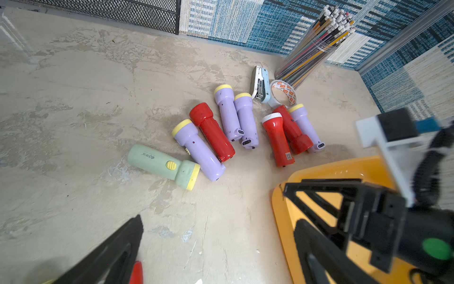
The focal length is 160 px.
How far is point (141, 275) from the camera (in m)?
0.222
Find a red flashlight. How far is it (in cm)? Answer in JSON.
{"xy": [201, 114], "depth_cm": 32.3}
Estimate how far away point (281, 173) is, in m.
0.366
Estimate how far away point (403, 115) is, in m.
0.166
